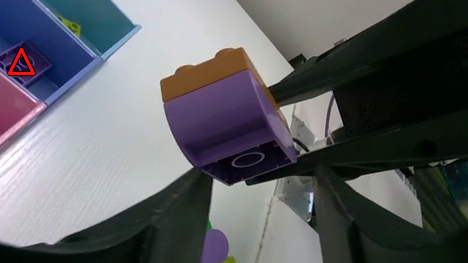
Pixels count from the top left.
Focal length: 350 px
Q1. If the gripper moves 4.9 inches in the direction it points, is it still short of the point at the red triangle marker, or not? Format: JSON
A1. {"result": true}

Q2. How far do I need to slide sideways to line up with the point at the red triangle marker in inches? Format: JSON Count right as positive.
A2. {"right_in": -9}

